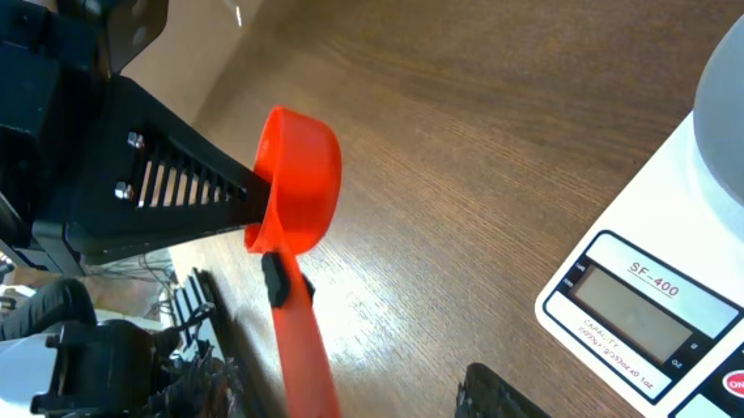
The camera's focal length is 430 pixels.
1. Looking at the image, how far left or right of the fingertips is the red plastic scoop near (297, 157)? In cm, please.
left: 1.9 cm
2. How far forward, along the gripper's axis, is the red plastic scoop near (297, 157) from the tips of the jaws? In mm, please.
80 mm
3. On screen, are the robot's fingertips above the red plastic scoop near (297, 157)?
no
